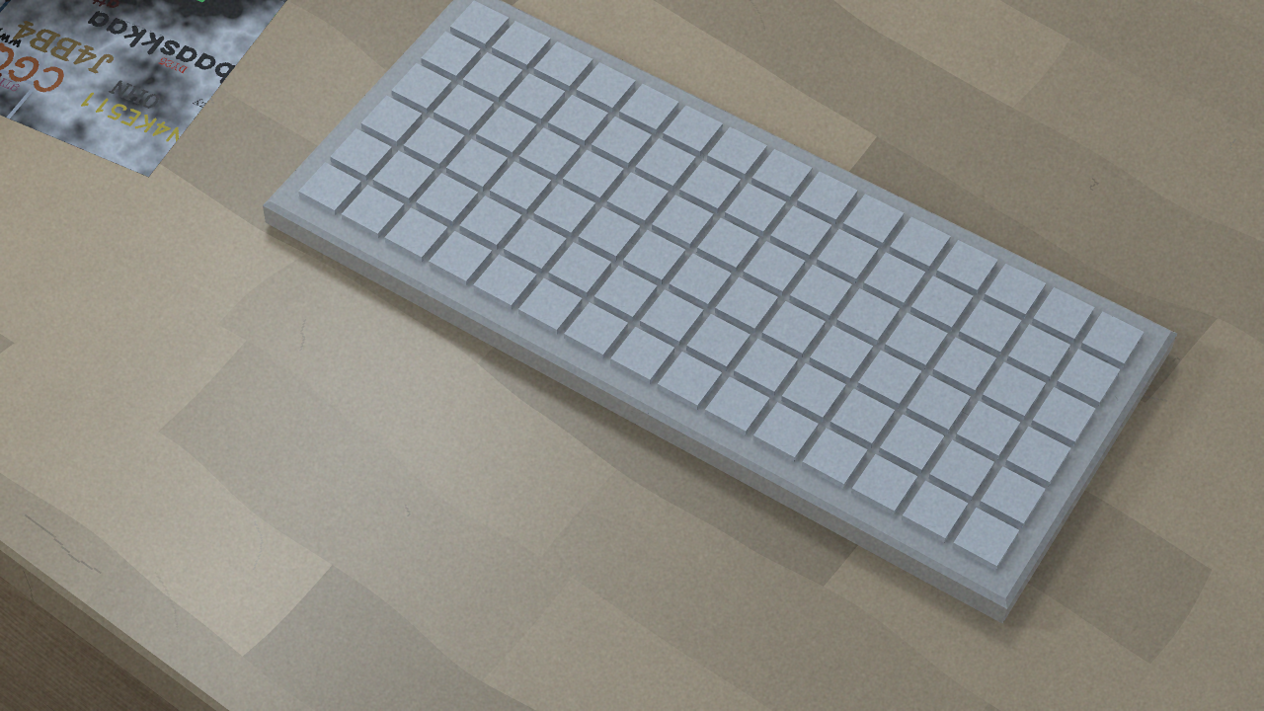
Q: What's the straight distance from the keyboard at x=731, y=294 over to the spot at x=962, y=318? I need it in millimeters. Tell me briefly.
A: About 81 millimeters.
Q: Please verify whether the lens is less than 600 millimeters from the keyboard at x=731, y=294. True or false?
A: false
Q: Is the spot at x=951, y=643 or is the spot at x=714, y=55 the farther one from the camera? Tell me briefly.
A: The spot at x=714, y=55 is the more distant one.
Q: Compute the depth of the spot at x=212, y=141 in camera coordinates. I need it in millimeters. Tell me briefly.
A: 885 millimeters from the camera.
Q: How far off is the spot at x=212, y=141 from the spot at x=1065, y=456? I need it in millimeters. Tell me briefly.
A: Looks like 335 millimeters.
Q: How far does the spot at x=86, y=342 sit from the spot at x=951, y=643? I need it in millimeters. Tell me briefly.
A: About 317 millimeters apart.
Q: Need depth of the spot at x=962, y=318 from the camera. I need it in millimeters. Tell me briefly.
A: Its depth is about 829 millimeters.
